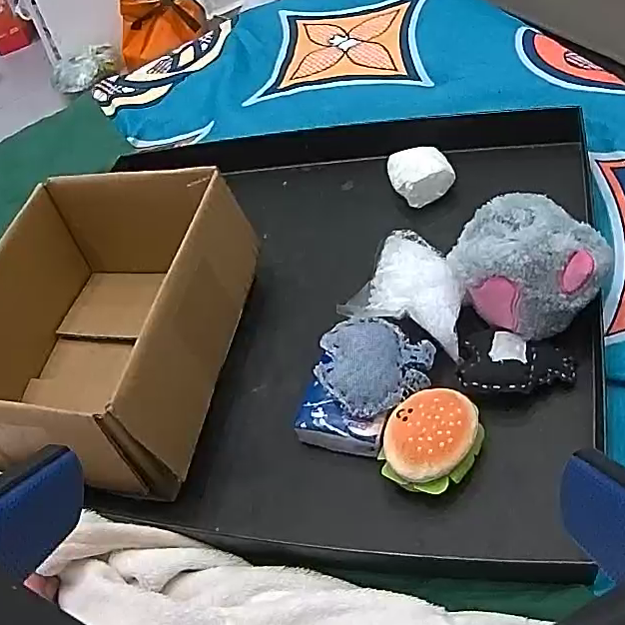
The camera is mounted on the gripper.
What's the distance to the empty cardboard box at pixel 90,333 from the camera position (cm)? 52 cm.
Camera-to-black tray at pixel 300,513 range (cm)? 39 cm.
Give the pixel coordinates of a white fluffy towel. 260,588
